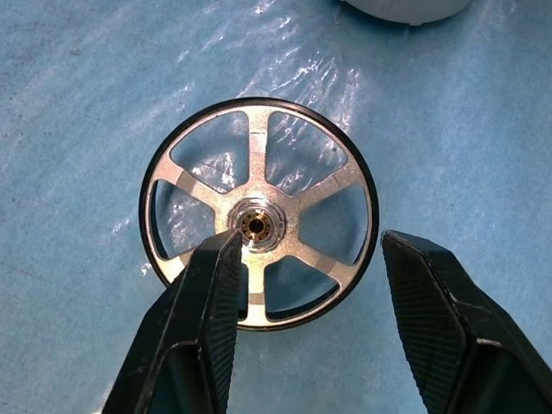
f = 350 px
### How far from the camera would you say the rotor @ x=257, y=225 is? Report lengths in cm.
about 11.7 centimetres

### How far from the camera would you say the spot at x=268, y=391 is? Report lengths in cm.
about 13.3 centimetres

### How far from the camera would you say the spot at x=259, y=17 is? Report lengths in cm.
about 15.3 centimetres

